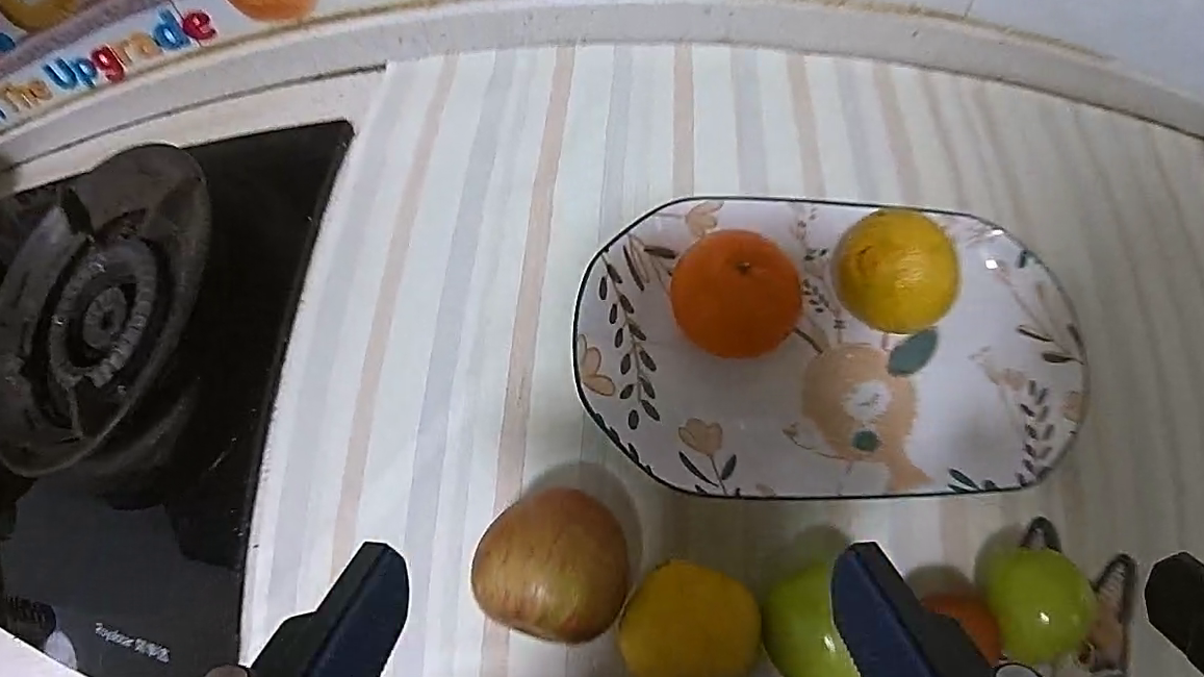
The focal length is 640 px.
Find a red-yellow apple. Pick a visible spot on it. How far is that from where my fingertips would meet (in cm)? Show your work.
Where the fingertips would meet: pixel (615, 541), depth ~ 13.1 cm
Red-yellow apple: pixel (553, 563), depth ~ 23.4 cm
Forward = object depth - fingertip depth = 23.4 - 13.1 = 10.3 cm
Right of the fingertips ~ -2.4 cm
Down from the fingertips ~ 3.6 cm
Distance = sqrt(forward**2 + right**2 + down**2) = sqrt(10.3**2 + (-2.4)**2 + 3.6**2) = 11.2 cm
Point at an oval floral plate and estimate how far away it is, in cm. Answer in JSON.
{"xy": [1018, 439], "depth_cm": 28.3}
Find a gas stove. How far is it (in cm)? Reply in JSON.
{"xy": [92, 334], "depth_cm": 33.2}
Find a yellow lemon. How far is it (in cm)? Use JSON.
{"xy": [898, 272], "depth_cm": 26.7}
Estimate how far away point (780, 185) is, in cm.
35.9
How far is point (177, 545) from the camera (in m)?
0.295
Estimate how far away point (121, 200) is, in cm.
35.4
